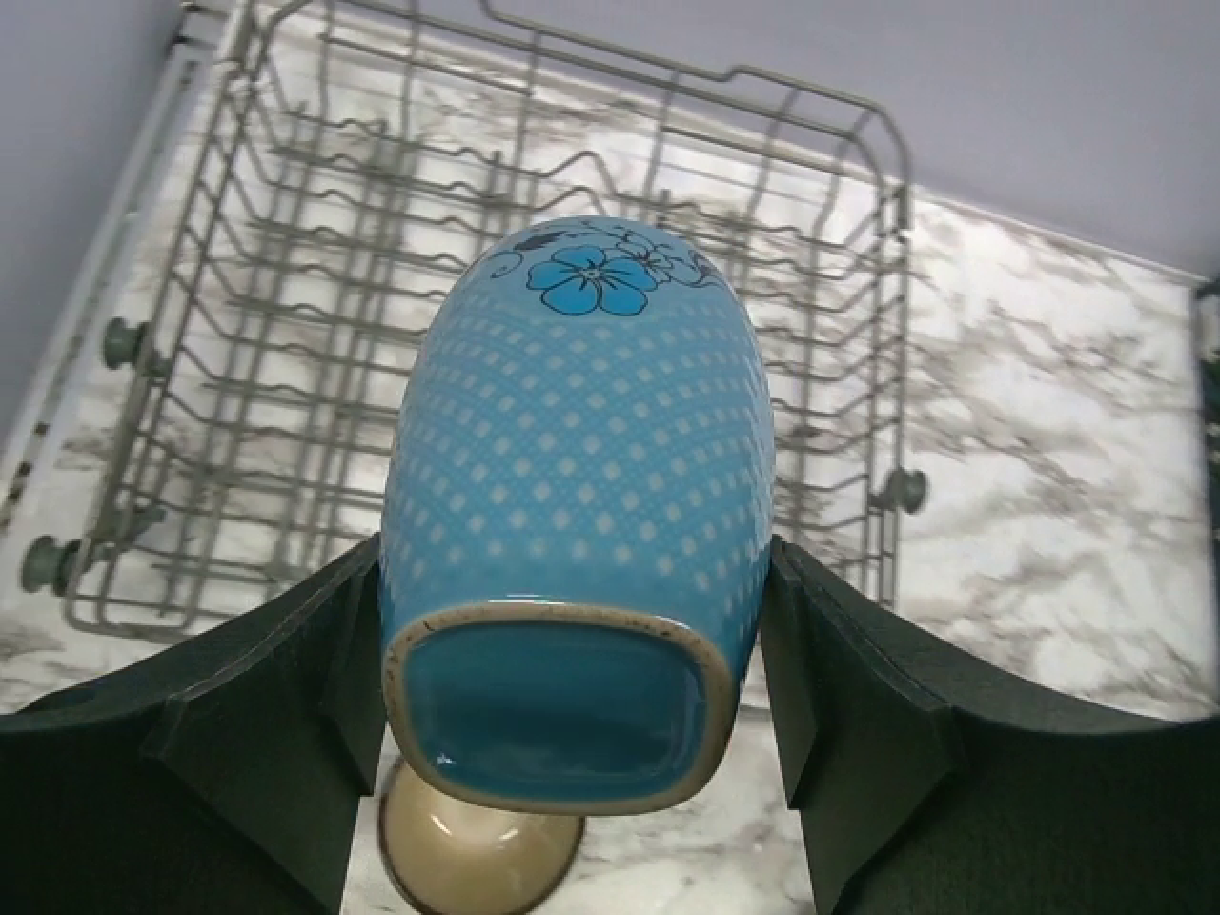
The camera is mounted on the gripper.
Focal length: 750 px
> From this photo, how wide is the blue mug? Roughly is fine.
64 mm.
